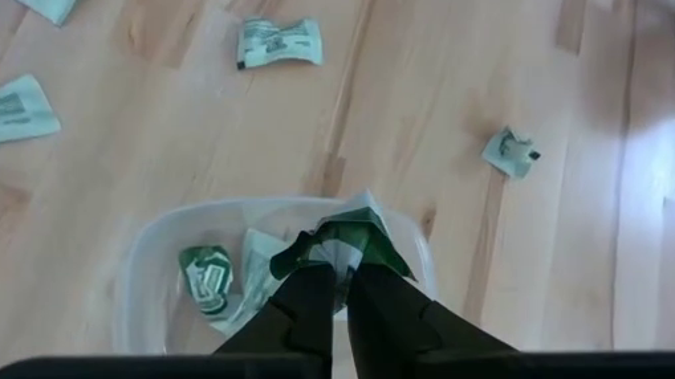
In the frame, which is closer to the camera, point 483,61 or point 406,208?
point 406,208

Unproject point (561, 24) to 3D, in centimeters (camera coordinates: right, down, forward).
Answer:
(17.1, -12.6, 34.2)

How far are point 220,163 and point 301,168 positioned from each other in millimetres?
47

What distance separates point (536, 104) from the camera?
0.318m

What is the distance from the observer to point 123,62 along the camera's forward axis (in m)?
0.236

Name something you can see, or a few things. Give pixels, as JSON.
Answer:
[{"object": "clear cup", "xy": [269, 285]}]

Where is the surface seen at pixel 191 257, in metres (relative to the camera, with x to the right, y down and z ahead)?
(-0.077, 0.036, 0.220)

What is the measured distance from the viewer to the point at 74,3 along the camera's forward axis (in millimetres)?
234

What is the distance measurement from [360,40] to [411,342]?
0.254 m

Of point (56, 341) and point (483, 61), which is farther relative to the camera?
point (483, 61)

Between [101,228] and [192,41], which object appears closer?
[101,228]

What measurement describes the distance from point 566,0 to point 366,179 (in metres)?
0.229

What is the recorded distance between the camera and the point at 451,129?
293 millimetres

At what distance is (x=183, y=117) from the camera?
241 millimetres

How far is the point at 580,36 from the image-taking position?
344mm

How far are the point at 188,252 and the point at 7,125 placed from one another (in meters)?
0.113

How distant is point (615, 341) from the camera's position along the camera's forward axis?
296 millimetres

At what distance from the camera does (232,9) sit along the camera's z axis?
10.37 inches
